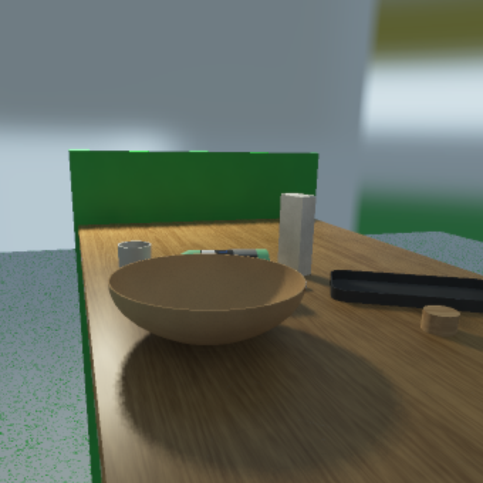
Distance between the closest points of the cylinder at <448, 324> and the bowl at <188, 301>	0.140 m
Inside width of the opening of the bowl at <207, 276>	0.198 m
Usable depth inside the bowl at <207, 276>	0.054 m
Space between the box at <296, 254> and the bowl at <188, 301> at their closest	0.145 m
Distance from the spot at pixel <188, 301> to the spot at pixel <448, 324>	0.286 m
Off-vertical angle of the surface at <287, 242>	0 deg
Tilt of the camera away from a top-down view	78 deg
